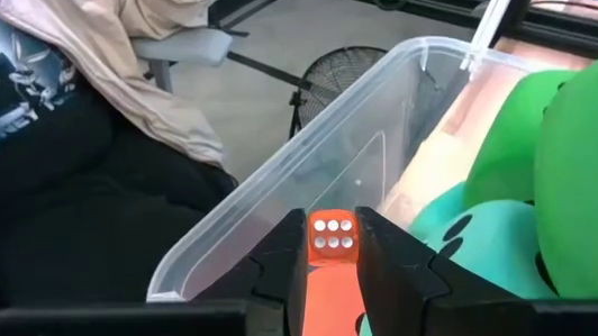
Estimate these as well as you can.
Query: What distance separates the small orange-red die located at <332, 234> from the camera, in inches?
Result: approximately 3.9 inches
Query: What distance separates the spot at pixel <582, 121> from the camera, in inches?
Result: approximately 4.0 inches
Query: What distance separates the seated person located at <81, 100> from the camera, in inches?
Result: approximately 25.6 inches
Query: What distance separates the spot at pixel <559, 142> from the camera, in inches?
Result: approximately 4.3 inches
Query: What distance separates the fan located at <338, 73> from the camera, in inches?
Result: approximately 44.8 inches
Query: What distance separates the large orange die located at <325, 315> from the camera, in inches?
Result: approximately 7.7 inches
